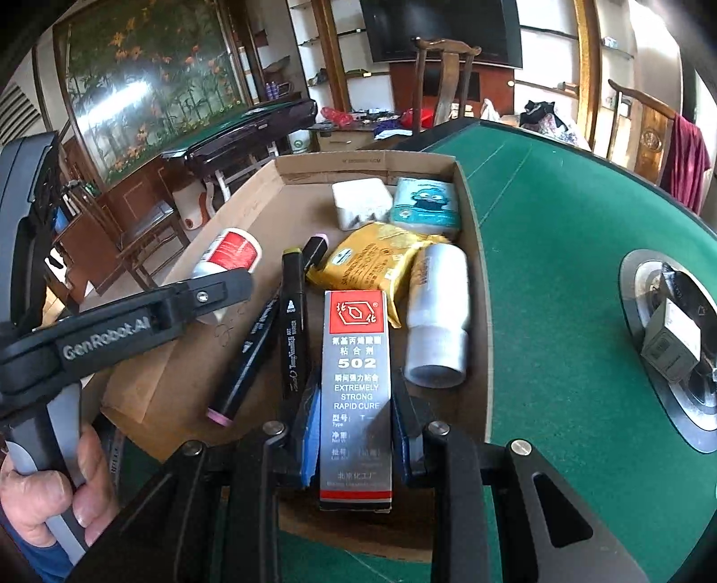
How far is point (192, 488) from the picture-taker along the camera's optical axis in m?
0.05

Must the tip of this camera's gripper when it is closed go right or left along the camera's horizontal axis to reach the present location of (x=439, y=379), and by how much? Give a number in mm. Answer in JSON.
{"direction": "right", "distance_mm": 40}

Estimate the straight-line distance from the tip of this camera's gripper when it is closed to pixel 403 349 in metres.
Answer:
0.04

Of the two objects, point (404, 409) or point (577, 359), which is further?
point (577, 359)

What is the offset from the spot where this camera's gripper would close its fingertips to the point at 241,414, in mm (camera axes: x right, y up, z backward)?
(-65, -26, -9)

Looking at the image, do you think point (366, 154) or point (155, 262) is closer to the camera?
point (366, 154)

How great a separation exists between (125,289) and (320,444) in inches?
95.97

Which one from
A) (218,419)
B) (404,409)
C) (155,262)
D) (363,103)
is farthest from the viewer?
(363,103)

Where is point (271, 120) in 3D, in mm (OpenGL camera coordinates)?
(-476, 1039, -1274)

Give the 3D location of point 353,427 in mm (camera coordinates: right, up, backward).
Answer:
(-1, -46, -95)

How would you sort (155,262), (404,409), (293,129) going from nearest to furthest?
(404,409), (293,129), (155,262)

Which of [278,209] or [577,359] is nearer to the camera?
[577,359]

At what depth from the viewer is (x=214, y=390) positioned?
149mm

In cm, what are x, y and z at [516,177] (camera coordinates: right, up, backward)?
(20.9, 16.3, -28.8)

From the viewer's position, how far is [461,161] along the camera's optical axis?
330 mm

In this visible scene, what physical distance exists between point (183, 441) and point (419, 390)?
0.472ft

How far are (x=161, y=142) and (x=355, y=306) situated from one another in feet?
9.86

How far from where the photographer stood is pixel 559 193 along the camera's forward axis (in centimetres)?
25.8

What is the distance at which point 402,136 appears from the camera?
1.22 metres

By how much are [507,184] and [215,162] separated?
55.61 inches

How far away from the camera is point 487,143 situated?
0.38 meters

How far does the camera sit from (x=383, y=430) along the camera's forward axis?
0.09 metres

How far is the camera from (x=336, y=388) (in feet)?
0.34

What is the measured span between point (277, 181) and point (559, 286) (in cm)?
30.4

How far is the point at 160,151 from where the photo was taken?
6.190ft

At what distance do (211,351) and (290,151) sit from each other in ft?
9.63

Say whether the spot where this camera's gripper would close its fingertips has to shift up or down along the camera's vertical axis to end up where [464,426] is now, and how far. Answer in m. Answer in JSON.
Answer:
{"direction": "down", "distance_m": 0.020}
